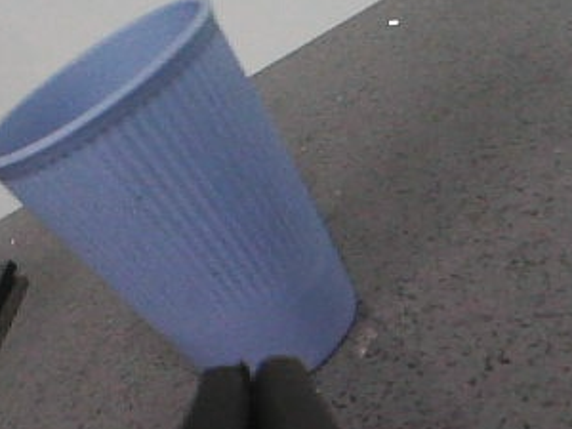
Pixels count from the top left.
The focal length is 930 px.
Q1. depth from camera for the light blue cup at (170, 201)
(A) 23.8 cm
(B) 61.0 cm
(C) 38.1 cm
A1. A

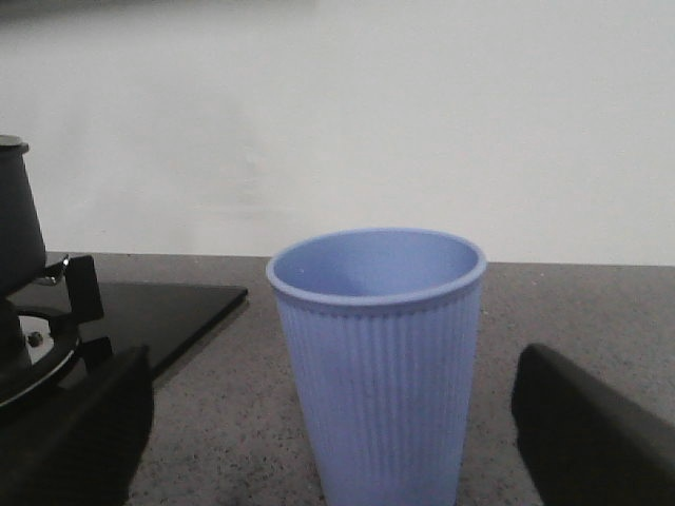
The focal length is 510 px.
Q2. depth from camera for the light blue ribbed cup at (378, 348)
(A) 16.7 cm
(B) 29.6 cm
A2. A

